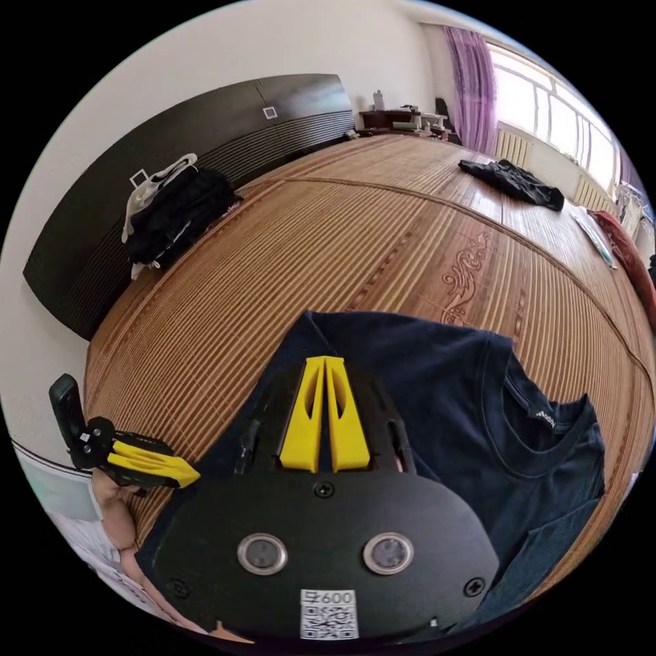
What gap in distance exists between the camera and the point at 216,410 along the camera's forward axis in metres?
0.223

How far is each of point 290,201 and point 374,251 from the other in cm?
30.7

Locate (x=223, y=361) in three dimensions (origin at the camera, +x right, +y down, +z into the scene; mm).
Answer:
(-145, 37, 253)

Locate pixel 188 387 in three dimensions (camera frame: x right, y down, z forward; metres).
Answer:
(-0.210, 0.080, 0.248)

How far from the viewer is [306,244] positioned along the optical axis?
32.2 centimetres

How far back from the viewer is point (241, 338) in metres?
0.262

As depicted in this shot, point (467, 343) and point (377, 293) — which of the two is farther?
point (377, 293)

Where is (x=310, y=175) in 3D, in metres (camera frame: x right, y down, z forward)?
(-0.046, -0.520, 0.502)

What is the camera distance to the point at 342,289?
0.262 m

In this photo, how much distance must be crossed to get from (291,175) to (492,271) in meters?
0.701

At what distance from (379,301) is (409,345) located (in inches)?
2.82

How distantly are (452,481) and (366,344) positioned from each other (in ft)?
0.570

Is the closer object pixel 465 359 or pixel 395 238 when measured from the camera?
pixel 465 359

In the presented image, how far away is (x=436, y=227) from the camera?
277 millimetres

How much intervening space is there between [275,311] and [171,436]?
26.1cm

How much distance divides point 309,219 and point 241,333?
0.920 ft

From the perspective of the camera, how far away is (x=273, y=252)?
1.109ft

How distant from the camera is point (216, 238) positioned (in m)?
0.436

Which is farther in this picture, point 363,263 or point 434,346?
point 363,263

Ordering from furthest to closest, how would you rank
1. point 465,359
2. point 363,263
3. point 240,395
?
1. point 363,263
2. point 240,395
3. point 465,359

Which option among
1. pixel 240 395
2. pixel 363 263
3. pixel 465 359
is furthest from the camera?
pixel 363 263

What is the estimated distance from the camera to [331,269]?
11.21 inches

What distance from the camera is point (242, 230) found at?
16.23 inches
